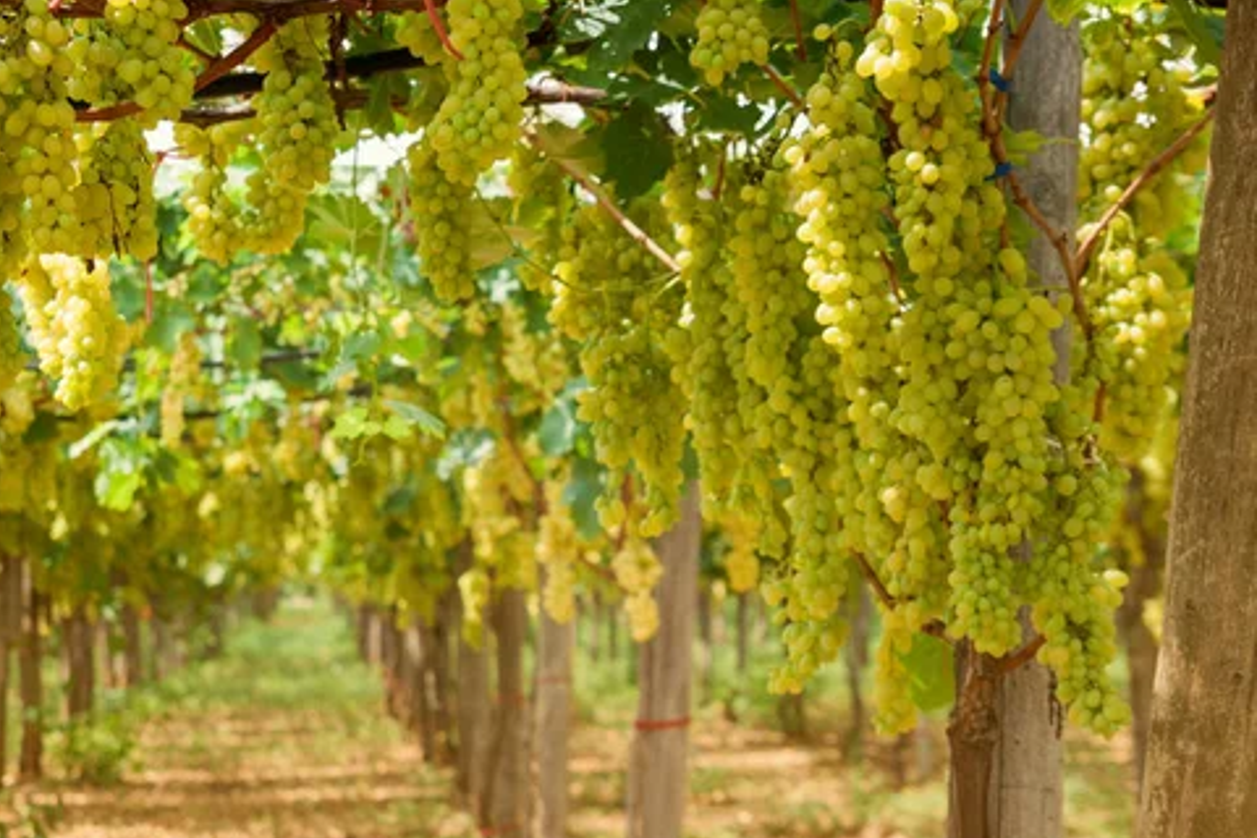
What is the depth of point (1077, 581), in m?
1.75
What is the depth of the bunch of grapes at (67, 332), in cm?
240.8
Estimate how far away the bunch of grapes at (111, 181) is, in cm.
183.9
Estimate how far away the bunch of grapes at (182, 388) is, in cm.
517.2
